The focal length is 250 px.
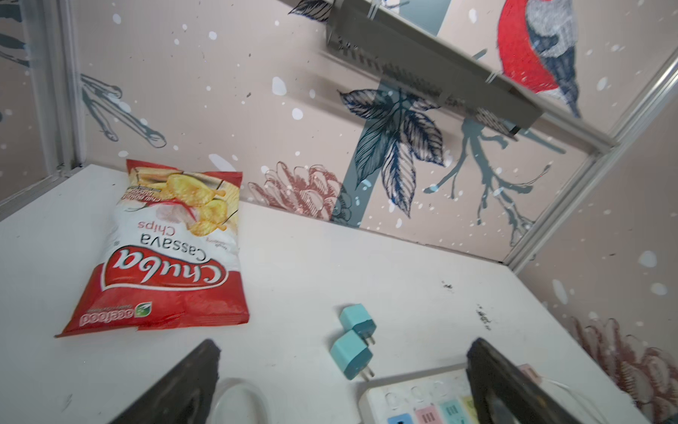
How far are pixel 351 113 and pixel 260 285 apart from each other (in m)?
0.39

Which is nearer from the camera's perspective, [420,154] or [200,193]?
[200,193]

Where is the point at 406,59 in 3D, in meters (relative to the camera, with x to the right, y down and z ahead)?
(0.100, -0.211, 0.369)

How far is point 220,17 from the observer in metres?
0.44

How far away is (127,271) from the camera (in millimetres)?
298

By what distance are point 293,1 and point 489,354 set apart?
21.87 inches

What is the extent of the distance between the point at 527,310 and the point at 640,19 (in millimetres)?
670

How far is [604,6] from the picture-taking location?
521mm

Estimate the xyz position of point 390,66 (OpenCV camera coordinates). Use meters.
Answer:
(0.078, -0.207, 0.379)

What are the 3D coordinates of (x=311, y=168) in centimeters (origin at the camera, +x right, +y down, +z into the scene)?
(-6.5, -9.9, 61.1)

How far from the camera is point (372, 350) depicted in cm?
39.4

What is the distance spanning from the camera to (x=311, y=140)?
57.9cm

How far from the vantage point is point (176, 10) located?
16.83 inches

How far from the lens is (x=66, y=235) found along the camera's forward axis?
1.171 feet

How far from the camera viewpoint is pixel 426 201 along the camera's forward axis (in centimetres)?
71.2

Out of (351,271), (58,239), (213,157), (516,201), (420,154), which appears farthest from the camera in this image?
(516,201)

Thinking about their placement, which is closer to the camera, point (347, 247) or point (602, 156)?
point (347, 247)

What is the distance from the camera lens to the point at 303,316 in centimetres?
39.6

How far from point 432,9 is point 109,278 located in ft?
2.15

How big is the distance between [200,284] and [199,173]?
0.657ft

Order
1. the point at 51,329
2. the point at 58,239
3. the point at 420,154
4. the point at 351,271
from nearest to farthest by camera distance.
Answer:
1. the point at 51,329
2. the point at 58,239
3. the point at 351,271
4. the point at 420,154

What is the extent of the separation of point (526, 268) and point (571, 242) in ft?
0.50

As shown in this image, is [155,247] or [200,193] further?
[200,193]
